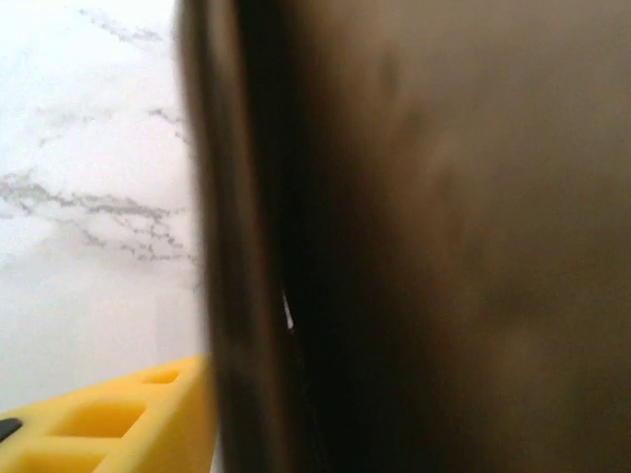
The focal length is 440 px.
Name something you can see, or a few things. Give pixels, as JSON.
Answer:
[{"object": "box", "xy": [464, 258]}]

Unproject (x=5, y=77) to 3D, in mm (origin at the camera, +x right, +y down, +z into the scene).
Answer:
(-149, -76, 210)

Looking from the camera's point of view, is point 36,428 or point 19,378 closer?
point 36,428

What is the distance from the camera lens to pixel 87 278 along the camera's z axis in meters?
0.174

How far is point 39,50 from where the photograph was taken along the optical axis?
21.7 cm

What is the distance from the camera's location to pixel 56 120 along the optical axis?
0.202 meters

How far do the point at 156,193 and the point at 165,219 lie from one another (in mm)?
13

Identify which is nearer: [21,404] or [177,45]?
[21,404]

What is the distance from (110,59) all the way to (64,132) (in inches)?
1.78

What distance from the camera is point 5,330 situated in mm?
165

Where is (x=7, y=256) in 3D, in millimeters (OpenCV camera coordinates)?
(-125, 8, 176)

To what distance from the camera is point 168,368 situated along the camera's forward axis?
83 mm

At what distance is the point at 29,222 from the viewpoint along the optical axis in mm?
182

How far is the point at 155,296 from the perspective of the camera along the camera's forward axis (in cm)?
17.2

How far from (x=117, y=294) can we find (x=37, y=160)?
0.247 feet

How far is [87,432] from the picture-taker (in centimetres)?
7.0

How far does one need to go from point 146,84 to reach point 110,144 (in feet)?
0.118

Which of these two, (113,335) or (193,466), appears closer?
(193,466)
